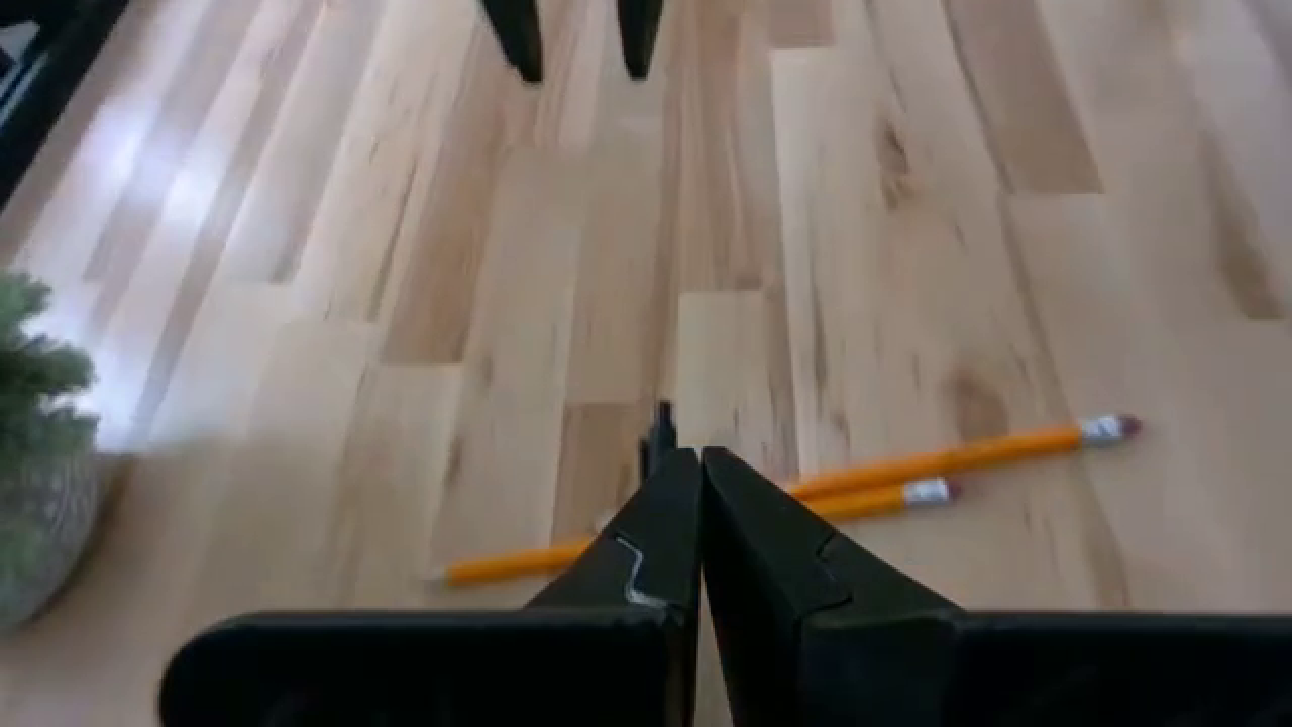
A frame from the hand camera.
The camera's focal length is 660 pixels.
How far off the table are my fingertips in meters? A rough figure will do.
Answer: 0.12 m
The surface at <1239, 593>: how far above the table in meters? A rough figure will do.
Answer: 0.00 m
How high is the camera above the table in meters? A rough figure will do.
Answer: 0.23 m
